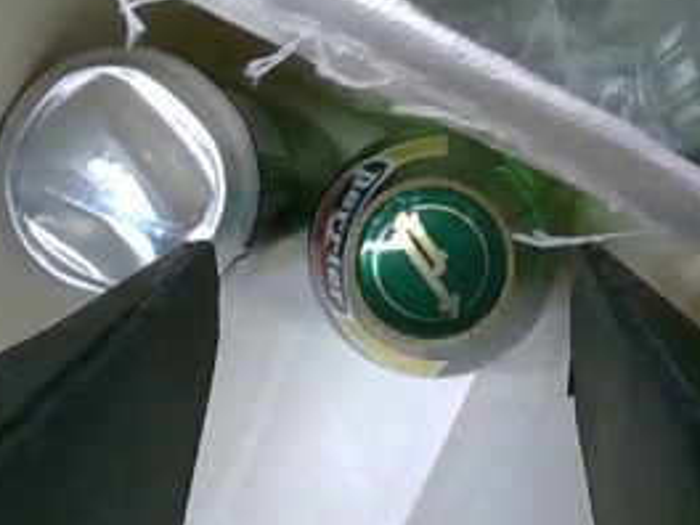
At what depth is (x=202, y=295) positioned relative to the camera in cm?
14.5

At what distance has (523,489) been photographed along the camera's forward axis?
302 millimetres

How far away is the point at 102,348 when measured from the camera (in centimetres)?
10.7

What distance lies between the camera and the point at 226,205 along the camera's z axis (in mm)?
213

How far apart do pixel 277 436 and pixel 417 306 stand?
200 mm

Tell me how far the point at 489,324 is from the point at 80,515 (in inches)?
3.42

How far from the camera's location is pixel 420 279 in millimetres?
169

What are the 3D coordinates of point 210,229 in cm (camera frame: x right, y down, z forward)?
(-2.8, -0.7, 21.2)

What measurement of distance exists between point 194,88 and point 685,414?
14.8 centimetres

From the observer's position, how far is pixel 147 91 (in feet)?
0.692

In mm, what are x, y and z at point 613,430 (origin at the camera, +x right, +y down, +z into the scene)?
(29, 19, 117)

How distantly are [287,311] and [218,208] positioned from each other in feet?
0.487

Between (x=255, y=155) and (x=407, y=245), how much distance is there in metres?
0.061

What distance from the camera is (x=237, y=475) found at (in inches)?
14.20

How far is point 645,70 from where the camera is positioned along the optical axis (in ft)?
1.078

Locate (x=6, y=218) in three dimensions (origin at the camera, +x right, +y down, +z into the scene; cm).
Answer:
(-7.0, -0.9, 21.7)

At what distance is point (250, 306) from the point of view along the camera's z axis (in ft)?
1.178

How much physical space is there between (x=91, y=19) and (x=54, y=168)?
0.136 feet
